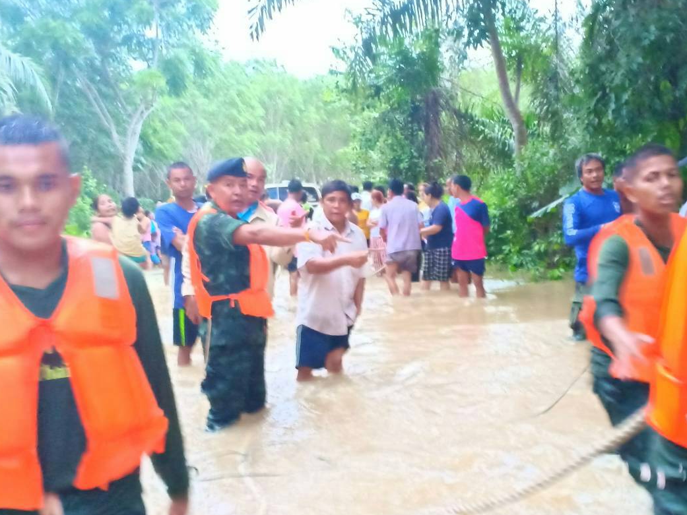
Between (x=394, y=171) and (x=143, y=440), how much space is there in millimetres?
19216

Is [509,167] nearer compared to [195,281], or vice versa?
[195,281]

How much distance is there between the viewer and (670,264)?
5.74 feet

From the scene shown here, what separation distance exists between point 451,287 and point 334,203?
23.6ft

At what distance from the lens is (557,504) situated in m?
4.20

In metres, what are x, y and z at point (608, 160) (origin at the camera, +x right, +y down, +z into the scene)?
(3.27, -1.19, 10.56)

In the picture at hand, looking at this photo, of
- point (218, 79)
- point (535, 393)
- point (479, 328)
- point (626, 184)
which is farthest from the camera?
point (218, 79)

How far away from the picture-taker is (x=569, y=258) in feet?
45.6

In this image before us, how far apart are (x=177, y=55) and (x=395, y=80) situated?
14.9 m

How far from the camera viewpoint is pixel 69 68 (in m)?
29.5

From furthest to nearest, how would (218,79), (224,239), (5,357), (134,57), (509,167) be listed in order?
1. (218,79)
2. (134,57)
3. (509,167)
4. (224,239)
5. (5,357)

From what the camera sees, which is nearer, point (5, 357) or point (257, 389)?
point (5, 357)

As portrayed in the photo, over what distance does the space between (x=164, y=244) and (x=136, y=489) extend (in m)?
5.70

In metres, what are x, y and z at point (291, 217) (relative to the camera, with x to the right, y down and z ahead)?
(-0.45, -0.34, 7.48)

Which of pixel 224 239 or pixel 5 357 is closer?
pixel 5 357

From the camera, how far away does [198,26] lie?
32.2m

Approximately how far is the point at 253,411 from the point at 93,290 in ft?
13.6

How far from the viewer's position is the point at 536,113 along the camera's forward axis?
15.2 meters

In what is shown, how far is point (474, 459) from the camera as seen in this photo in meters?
5.02

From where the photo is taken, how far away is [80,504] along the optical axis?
6.45 ft

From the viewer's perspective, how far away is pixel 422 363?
798 centimetres

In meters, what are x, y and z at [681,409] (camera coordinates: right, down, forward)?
(0.69, 0.31, 1.72)

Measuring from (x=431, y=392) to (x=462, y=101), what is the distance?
1482cm
